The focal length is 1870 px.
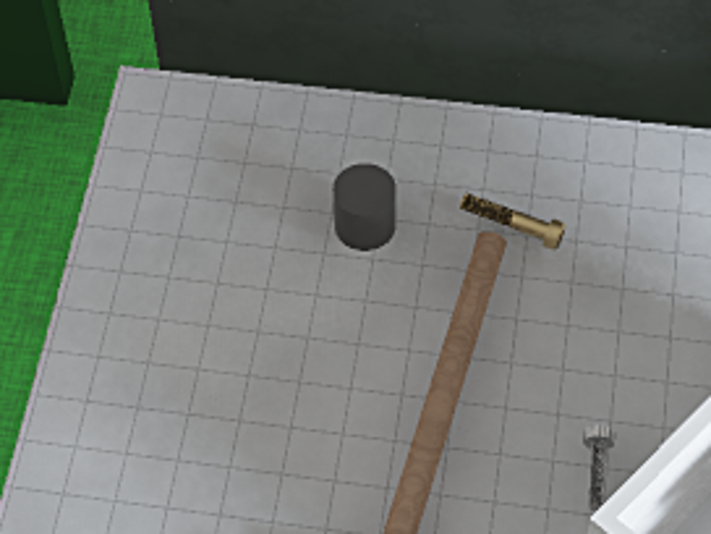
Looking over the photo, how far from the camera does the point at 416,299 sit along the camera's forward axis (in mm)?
1523

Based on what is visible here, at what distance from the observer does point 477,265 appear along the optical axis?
151.0cm

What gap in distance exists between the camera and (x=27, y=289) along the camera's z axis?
2.502m

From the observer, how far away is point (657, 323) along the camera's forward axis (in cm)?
150.8
